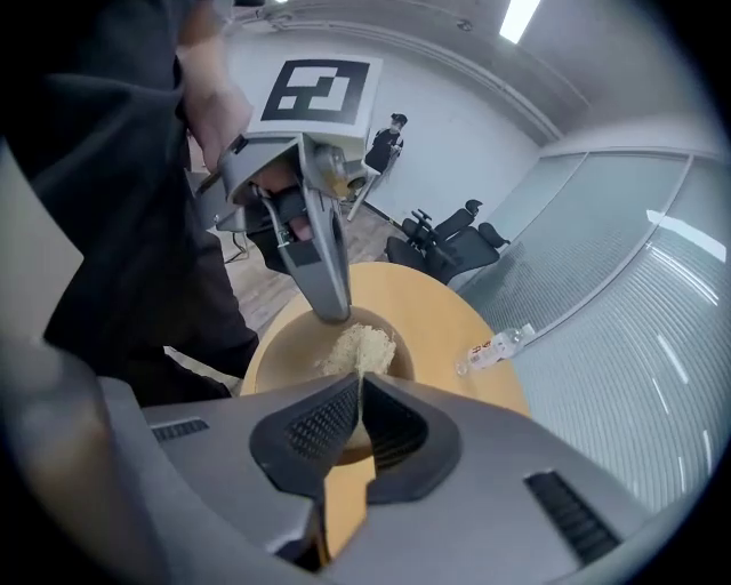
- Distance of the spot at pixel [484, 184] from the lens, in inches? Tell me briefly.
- The z-distance from the camera to the spot at pixel [484, 184] is 80.3 in.
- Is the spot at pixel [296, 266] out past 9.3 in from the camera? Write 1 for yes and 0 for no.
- 0
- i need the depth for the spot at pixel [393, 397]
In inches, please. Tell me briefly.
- The depth of the spot at pixel [393, 397] is 3.1 in.
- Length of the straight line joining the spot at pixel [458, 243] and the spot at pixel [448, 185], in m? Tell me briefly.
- Going straight from the spot at pixel [458, 243] to the spot at pixel [448, 185] covers 1.464 m.
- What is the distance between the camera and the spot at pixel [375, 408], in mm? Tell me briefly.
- Relative to the camera, the spot at pixel [375, 408] sits at a depth of 92 mm.
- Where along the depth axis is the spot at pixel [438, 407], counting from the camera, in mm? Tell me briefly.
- The estimated depth of the spot at pixel [438, 407] from the camera is 63 mm.
